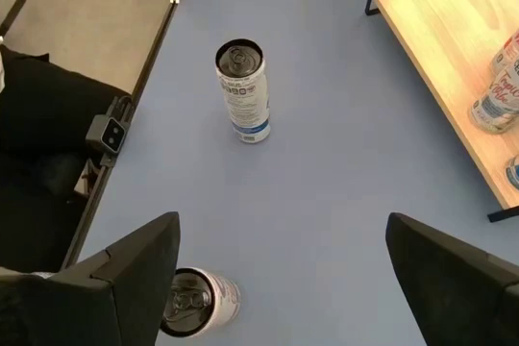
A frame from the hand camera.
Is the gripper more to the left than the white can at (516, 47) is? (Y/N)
Y
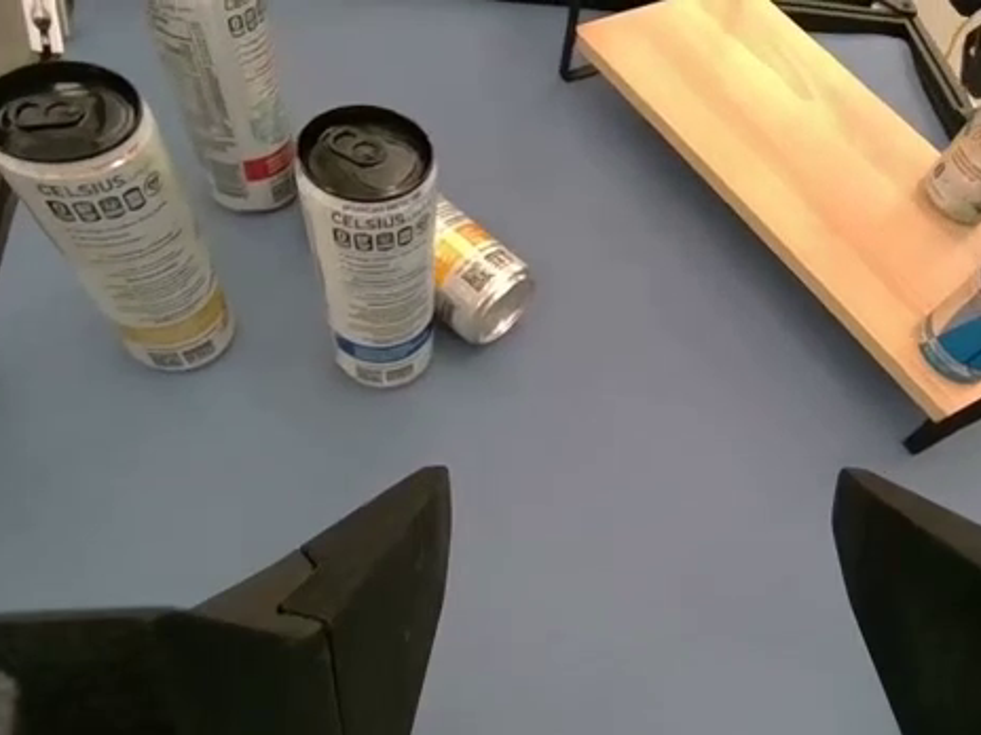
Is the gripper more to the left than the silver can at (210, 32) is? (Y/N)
N
